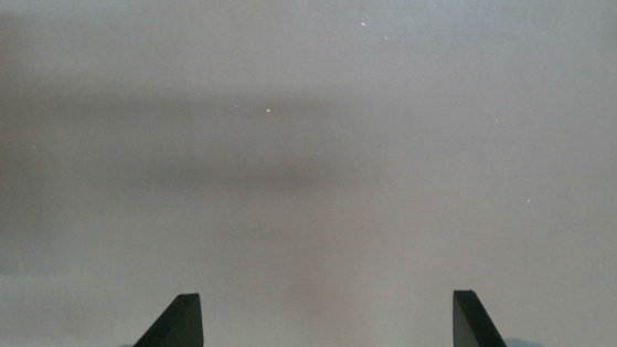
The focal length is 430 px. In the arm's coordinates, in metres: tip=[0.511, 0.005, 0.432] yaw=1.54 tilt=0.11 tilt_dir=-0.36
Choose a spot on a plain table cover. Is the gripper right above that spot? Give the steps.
Plain table cover: at (353, 98)
Going straight down, the gripper lands at: (356, 117)
Offset right in the image ~ -0.004 m
Offset up in the image ~ 0.025 m
Image right, in the arm's axes = (cos(yaw), sin(yaw)) = (cos(1.54), sin(1.54)) = (0.031, 1.000)
Image up, in the arm's axes = (-sin(yaw), cos(yaw)) = (-1.000, 0.031)
Move = offset right * image right + offset up * image up = -0.004 * (0.031, 1.000) + 0.025 * (-1.000, 0.031) = (-0.025, -0.003) m
Target = tip + move = (0.511, 0.005) + (-0.025, -0.003) = (0.486, 0.002) m
Distance to move = sqrt((-0.025)**2 + (-0.003)**2) = 0.025 m
Lined up (within 0.02 m)? 0.025 >= 0.02, so no
